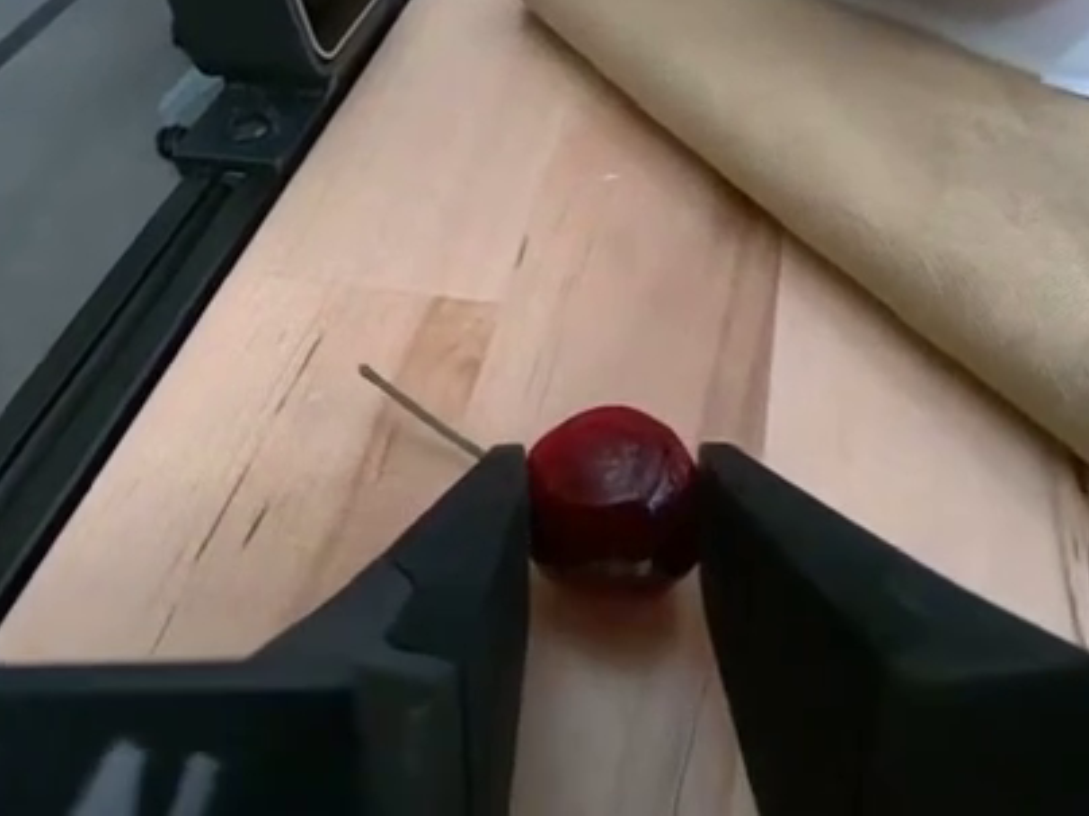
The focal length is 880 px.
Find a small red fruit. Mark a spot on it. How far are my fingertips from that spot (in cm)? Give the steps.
Where the fingertips would meet: pixel (625, 482), depth ≈ 10.9 cm
Small red fruit: pixel (610, 464), depth ≈ 9.8 cm
Forward = object depth - fingertip depth = 9.8 - 10.9 = -1.1 cm
Right of the fingertips ≈ -0.3 cm
Down from the fingertips ≈ -0.4 cm
Total distance = √(forward² + right² + down²) = √((-1.1)² + (-0.3)² + (-0.4)²) = 1.2 cm
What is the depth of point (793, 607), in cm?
7.3
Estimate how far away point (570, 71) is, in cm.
19.1
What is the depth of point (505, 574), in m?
0.077
